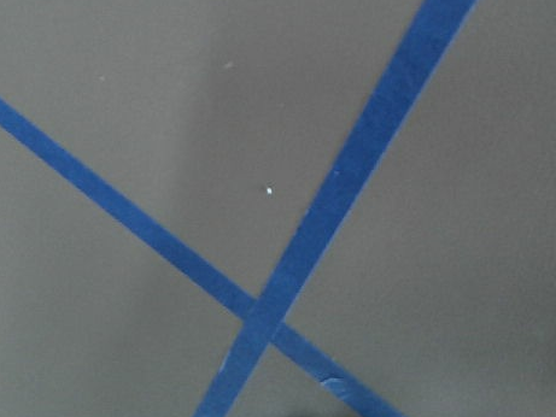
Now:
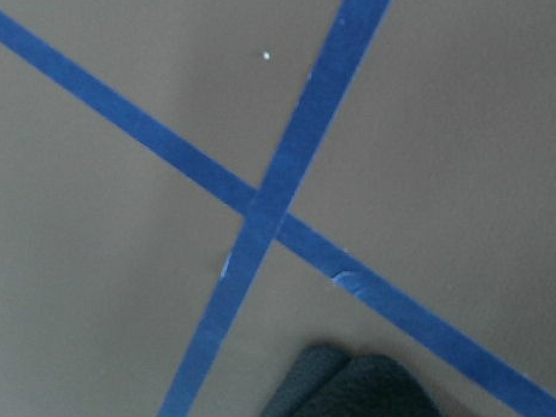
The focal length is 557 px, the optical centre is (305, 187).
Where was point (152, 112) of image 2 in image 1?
[163, 223]
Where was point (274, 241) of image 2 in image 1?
[269, 345]
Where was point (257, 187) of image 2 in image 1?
[256, 298]
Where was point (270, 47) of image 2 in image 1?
[273, 184]
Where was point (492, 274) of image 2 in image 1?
[461, 393]
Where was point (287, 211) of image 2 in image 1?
[282, 321]
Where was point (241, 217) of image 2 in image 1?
[241, 321]
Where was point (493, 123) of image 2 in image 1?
[464, 271]
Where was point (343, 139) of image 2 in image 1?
[334, 267]
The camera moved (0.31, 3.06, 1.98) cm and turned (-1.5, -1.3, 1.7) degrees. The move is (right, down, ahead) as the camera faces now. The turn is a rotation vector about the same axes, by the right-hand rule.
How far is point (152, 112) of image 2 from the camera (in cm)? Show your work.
In image 1: (163, 223)
Lens distortion: small
With the camera's turn undone = (163, 223) rotated by (1.5, 1.3, -1.7) degrees = (177, 212)
Disparity in y = 212 - 112 = 100 px
Pixels from centre = 212 - 187 = 25 px
Depth = (focal length * move down - pixels from centre * move ahead) / disparity = (557 * 3.06 - 25 * 1.98) / 100 = (1704.42 - 49.5) / 100 = 1654.92 / 100 = 16.5 cm
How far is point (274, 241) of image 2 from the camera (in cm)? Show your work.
In image 1: (269, 345)
Lens distortion: small
With the camera's turn undone = (269, 345) rotated by (1.5, 1.3, -1.7) degrees = (286, 330)
Disparity in y = 330 - 241 = 89 px
Pixels from centre = 330 - 187 = 143 px
Depth = (focal length * move down - pixels from centre * move ahead) / disparity = (557 * 3.06 - 143 * 1.98) / 89 = (1704.42 - 283.14) / 89 = 1421.28 / 89 = 16.0 cm
